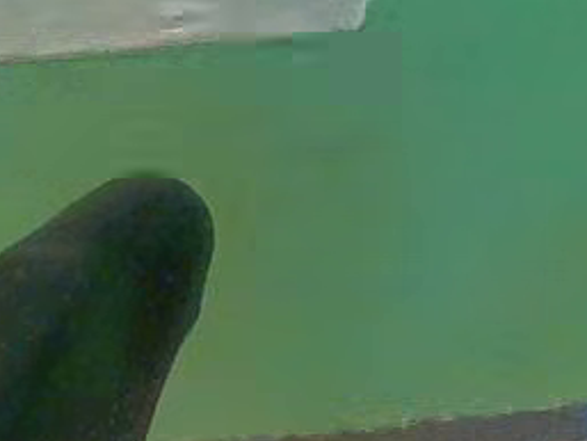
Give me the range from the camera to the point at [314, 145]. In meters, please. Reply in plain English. 0.152 m from the camera.
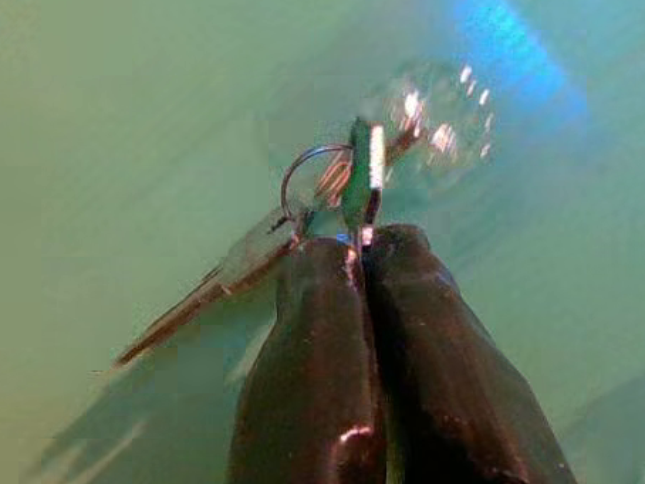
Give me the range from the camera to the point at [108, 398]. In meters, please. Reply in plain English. 0.148 m from the camera.
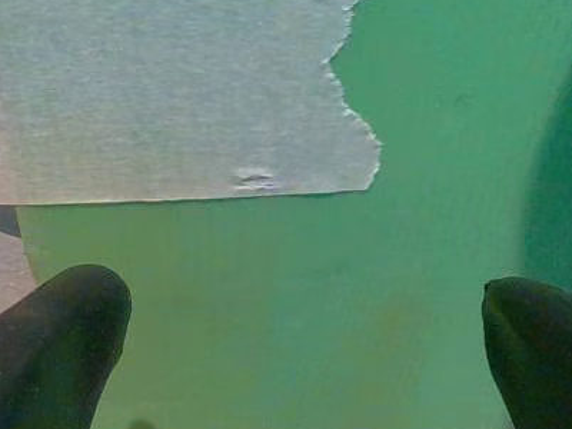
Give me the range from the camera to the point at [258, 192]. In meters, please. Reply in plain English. 0.137 m from the camera.
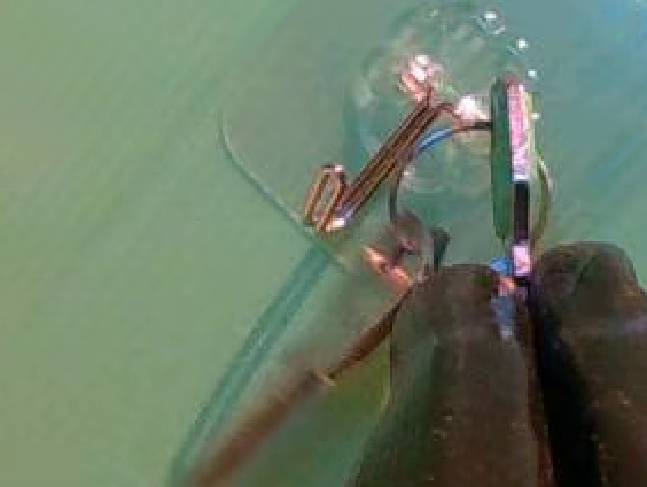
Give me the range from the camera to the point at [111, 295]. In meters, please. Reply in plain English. 0.168 m from the camera.
